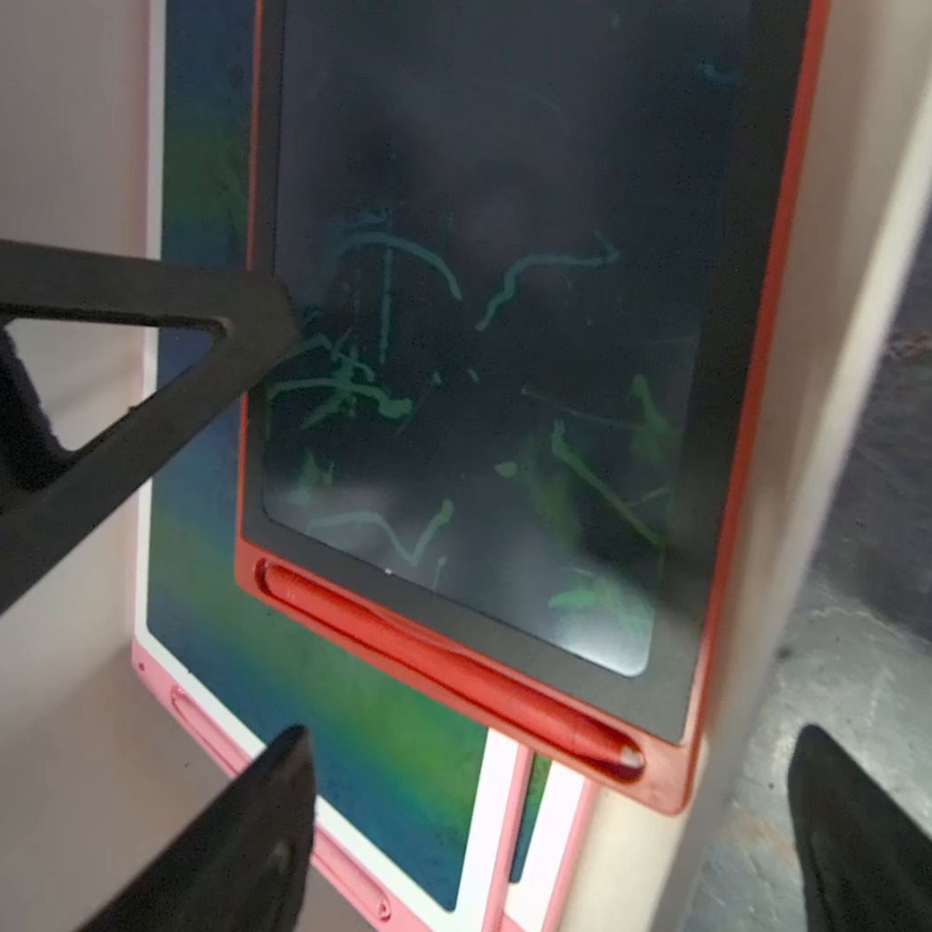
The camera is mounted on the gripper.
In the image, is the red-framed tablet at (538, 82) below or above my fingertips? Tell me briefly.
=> The red-framed tablet at (538, 82) appears above the fingertips in the image.
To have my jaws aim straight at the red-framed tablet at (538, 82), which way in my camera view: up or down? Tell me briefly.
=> Shift up.
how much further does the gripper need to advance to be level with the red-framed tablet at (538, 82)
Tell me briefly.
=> 5.9 centimetres forward.
